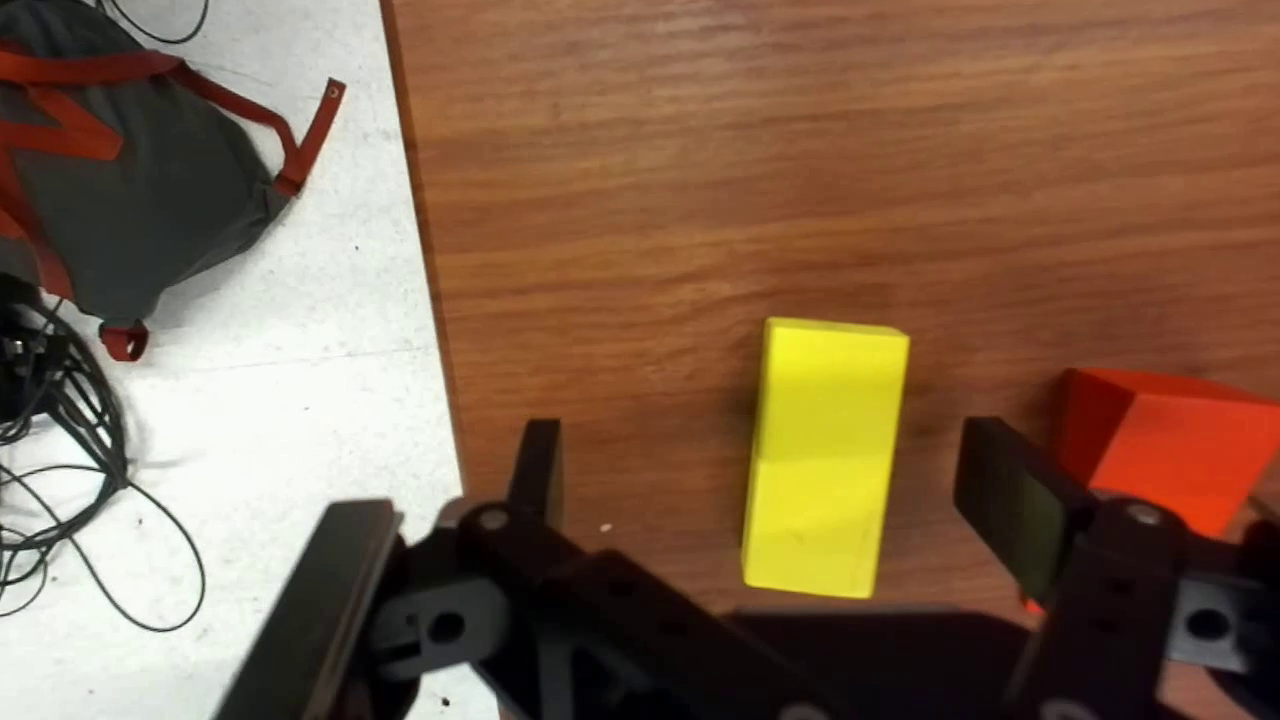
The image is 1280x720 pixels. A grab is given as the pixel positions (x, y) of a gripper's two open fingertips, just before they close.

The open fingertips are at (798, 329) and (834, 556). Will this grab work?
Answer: No

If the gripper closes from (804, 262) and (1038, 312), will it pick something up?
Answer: No

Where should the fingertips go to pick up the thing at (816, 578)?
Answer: [[703, 442], [932, 461]]

